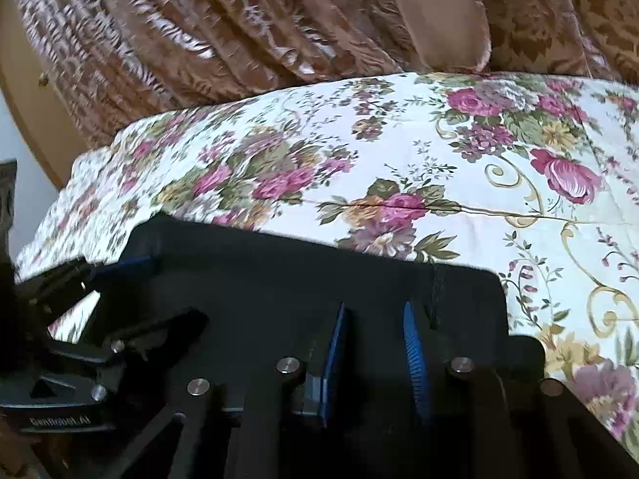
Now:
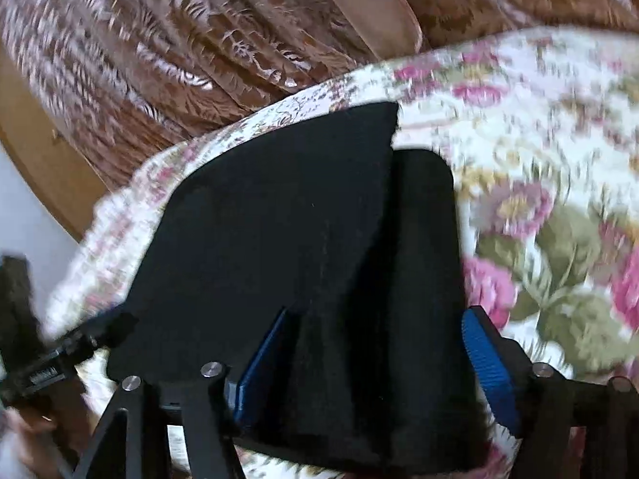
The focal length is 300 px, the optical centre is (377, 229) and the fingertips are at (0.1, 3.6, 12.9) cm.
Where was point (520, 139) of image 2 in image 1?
[618, 280]
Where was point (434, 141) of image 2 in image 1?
[512, 258]
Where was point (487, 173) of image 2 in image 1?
[577, 347]
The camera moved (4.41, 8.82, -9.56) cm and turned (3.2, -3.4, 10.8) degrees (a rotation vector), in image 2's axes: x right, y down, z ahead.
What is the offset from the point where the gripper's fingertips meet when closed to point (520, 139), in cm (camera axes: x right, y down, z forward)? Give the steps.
Match in image 1: (618, 280)
Lens distortion: too large to triangulate
Estimated depth ≈ 22.9 cm
Right of the camera ≈ 12.4 cm
Down from the camera ≈ -7.8 cm
From the fingertips = (right, down, depth) − fingertips = (12.4, -7.8, 22.9) − (0.1, 3.6, 12.9) = (12.3, -11.4, 10.0) cm
Is that point where the fingertips would close? no
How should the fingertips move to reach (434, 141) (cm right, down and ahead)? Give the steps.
Match in image 1: (512, 258)
Lens distortion: small
Corrected for the turn = (512, 258) rotated by (-3.2, 3.4, -10.8) degrees = (539, 248)
Disparity in y = 248 − 141 = 107 px
Pixels from centre = 248 − 229 = 19 px
Depth = (focal length × move down − pixels from centre × move ahead) / disparity = (300 × 8.82 − 19 × (-9.56)) / 107 = (2646 − (-181.64)) / 107 = 2827.64 / 107 = 26.4 cm
Right of the camera ≈ 5.3 cm
Down from the camera ≈ -8.1 cm
From the fingertips = (right, down, depth) − fingertips = (5.3, -8.1, 26.4) − (0.1, 3.6, 12.9) = (5.2, -11.7, 13.5) cm
Is that point where the fingertips would close? no
